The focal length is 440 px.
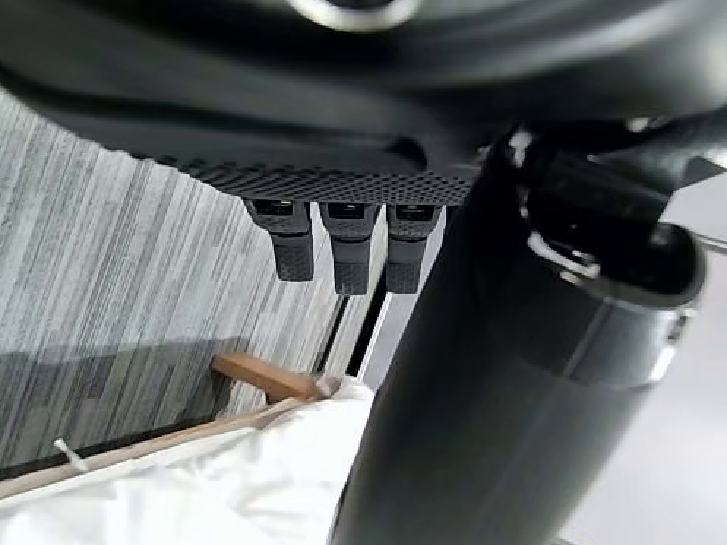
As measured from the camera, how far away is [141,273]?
104.1cm

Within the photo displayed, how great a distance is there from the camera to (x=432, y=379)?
6.7cm

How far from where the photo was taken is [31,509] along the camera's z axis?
43.2 cm

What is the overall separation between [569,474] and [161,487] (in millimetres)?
578

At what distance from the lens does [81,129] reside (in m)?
0.068

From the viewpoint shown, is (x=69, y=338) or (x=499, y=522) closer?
(x=499, y=522)

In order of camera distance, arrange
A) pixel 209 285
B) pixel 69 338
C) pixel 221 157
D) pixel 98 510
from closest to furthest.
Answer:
pixel 221 157 < pixel 98 510 < pixel 69 338 < pixel 209 285

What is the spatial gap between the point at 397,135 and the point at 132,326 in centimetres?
114.9

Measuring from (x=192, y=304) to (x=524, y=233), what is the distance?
4.185 ft

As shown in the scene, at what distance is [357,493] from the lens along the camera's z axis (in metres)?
0.082

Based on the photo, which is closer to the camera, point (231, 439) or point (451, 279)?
point (451, 279)

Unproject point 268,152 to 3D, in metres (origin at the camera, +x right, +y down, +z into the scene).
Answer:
(-0.015, -0.018, 0.071)

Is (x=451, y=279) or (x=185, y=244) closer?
(x=451, y=279)

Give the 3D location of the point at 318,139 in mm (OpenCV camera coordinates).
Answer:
(-6, -19, 65)

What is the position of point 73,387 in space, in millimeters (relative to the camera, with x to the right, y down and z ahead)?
(-602, 243, 975)

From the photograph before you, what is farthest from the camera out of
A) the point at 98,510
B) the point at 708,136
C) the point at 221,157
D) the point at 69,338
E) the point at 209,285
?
the point at 209,285

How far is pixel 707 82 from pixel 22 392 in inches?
43.23

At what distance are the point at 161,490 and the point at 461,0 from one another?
60.5 cm

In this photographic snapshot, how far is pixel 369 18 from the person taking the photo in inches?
1.90

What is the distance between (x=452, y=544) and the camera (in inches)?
2.78

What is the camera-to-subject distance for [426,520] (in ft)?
0.234

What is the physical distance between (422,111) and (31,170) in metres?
0.915

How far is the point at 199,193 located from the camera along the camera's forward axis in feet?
3.682
